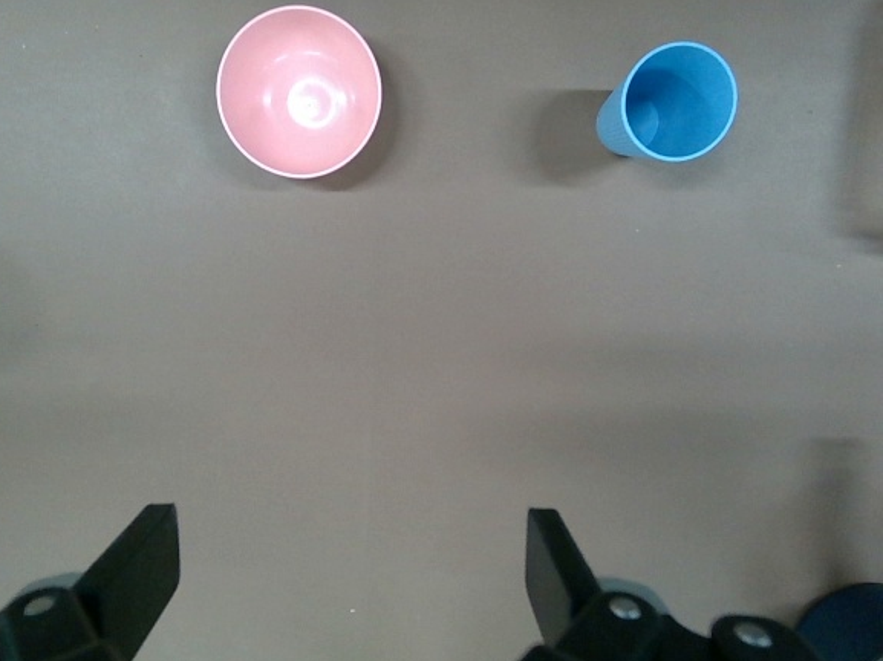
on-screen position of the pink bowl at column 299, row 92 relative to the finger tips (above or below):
above
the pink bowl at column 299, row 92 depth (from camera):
52.1 cm
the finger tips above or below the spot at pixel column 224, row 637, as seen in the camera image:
above
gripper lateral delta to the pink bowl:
left 7.2 cm
